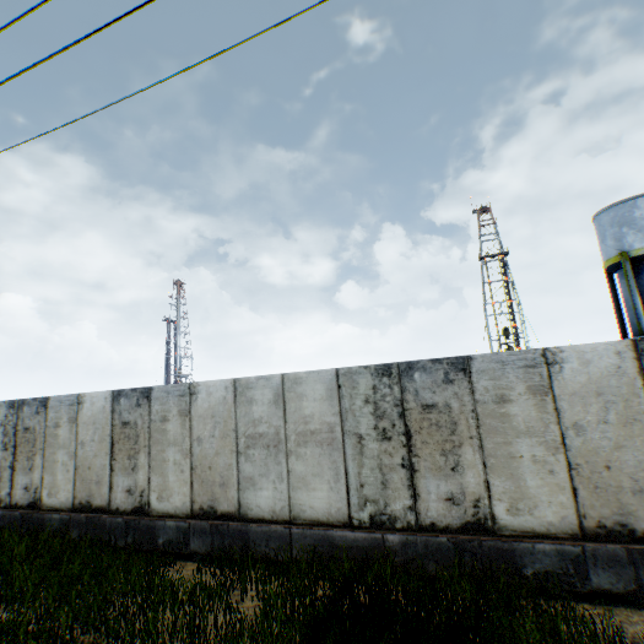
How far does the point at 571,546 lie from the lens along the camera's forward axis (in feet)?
20.6

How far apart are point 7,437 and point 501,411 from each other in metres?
13.0

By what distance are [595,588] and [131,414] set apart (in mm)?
9614

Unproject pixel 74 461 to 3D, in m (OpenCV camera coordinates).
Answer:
(-6.49, 3.66, 10.07)

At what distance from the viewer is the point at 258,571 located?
24.7ft

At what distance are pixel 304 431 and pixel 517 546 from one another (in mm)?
4022

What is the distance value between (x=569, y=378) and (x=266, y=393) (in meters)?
5.58

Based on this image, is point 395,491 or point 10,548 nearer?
point 395,491

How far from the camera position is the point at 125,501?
9313 mm

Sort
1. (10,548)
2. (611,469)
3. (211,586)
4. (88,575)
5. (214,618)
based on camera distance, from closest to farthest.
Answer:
(214,618) → (611,469) → (211,586) → (88,575) → (10,548)

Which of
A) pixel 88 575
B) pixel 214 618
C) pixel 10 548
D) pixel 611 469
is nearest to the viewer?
pixel 214 618

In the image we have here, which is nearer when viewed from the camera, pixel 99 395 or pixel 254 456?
pixel 254 456

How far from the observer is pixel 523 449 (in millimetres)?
6701

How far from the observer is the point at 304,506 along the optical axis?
25.6 ft

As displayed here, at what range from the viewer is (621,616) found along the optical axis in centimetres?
575

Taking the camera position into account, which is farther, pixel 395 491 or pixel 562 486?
pixel 395 491

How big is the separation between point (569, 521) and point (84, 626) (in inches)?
298

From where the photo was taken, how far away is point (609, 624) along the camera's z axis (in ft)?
18.3

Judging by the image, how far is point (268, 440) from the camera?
8.28m

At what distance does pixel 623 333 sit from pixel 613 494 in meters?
22.1

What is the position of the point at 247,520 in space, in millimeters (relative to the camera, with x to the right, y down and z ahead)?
(-1572, 4118, 8182)

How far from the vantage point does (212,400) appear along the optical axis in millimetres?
8892

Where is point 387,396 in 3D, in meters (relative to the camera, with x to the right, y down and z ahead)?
(1.22, 1.42, 7.58)
